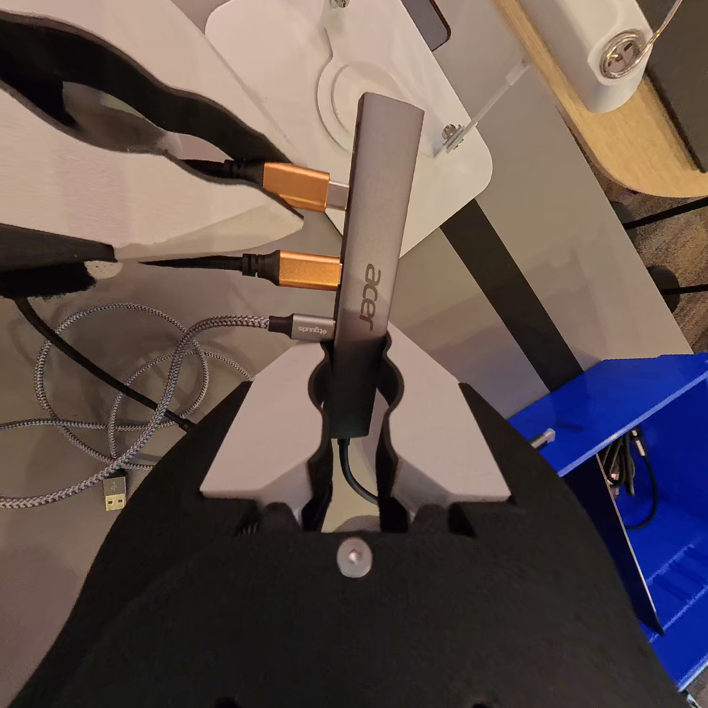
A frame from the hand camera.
Find the distance between the slim grey hub at [379, 237] and the camera. (Unit: inches) No need to be exact.
Answer:
4 inches
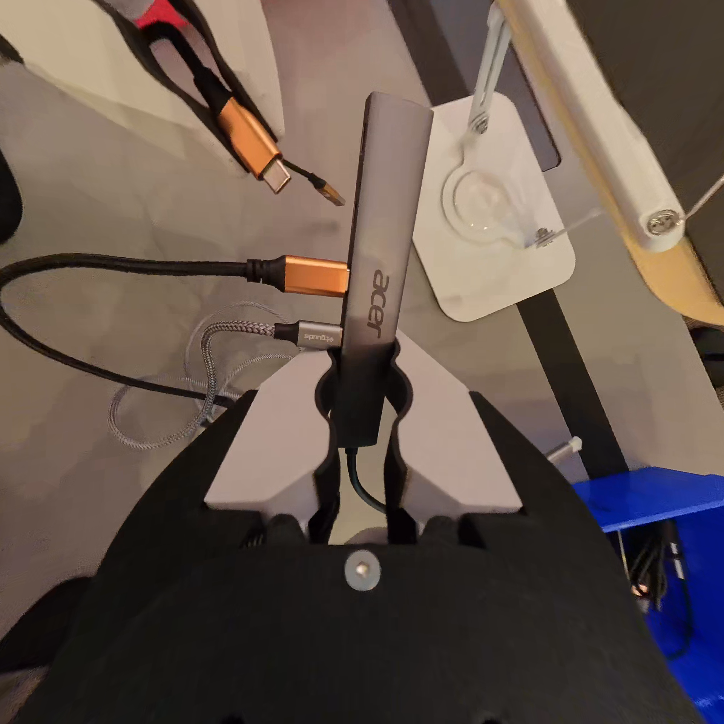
Find the distance between the grey hub at [385, 235] and the camera. (Unit: inches) No need to be exact.
Answer:
4 inches
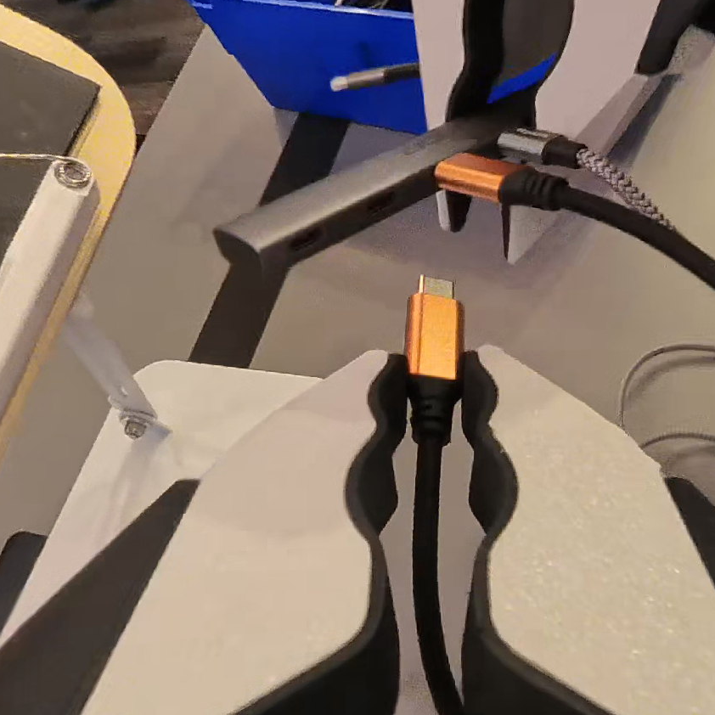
Find the distance between the hub at [323, 200] and the camera. (Unit: inches) No need to be exact.
Answer:
6 inches
